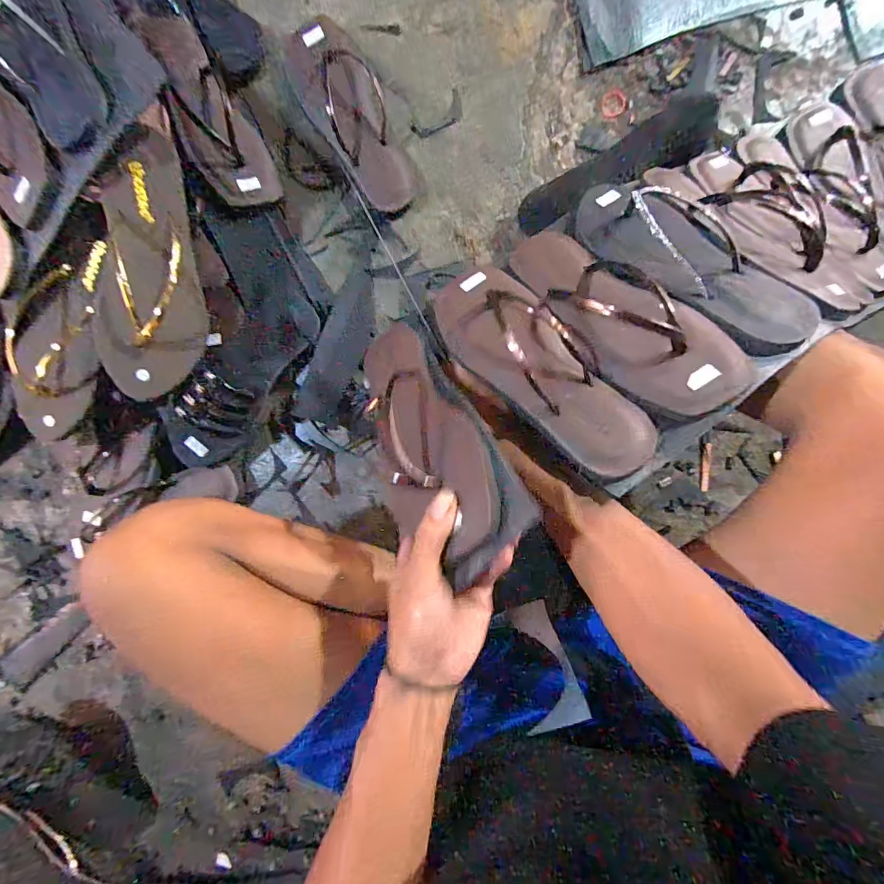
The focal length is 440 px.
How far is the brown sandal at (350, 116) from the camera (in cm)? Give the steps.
Endpoints: (311, 20), (393, 217)
Actual size ≈ 26.2 cm
Apparent size = sqrt((393 - 311)^2 + (217 - 20)^2) = 213 px
Distance = focal length * actual size / apparent size = 440 * 26.2 / 213 = 54.1 cm
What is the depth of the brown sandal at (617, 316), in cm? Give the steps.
Endpoints: (519, 244), (735, 404)
Actual size ≈ 22.8 cm
Apparent size = sqrt((735 - 519)^2 + (404 - 244)^2) = 269 px
Distance = focal length * actual size / apparent size = 440 * 22.8 / 269 = 37.3 cm
